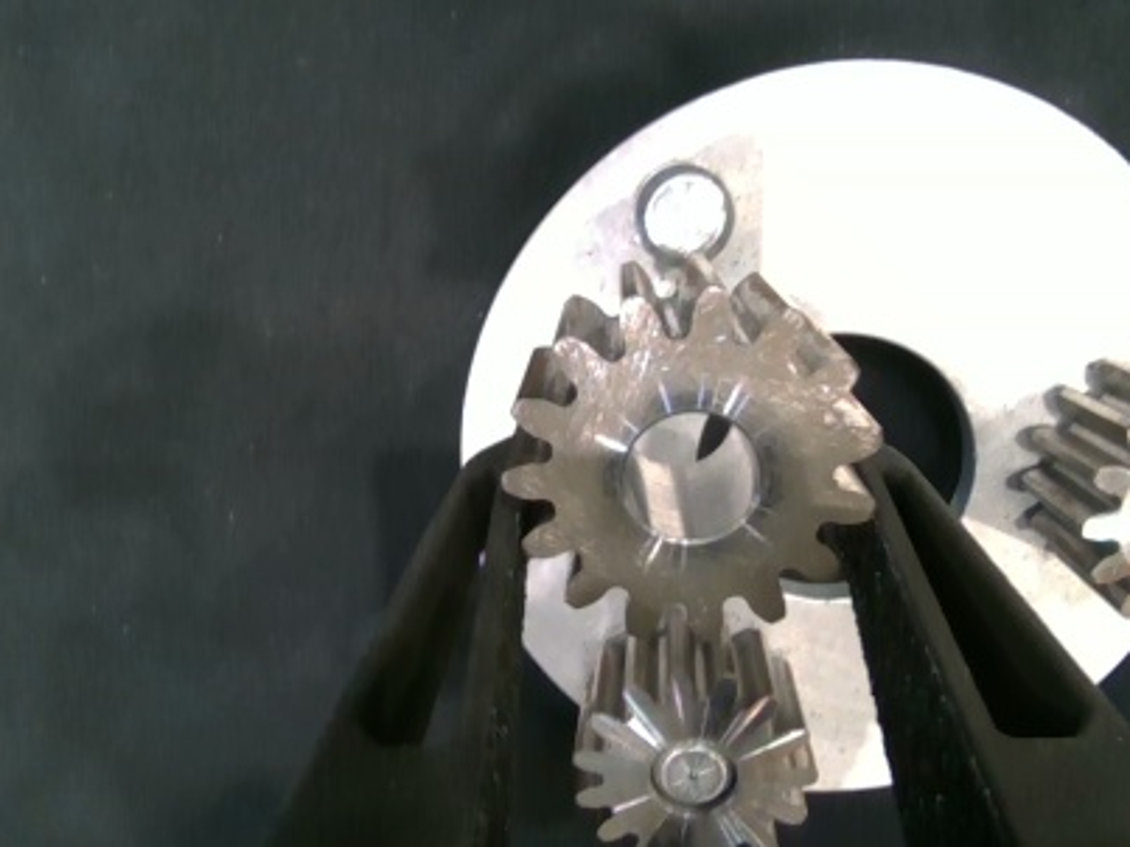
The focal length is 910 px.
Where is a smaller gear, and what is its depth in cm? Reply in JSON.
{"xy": [691, 730], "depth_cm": 15.7}
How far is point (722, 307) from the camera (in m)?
0.094
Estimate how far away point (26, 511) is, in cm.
18.9
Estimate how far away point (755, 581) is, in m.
0.106
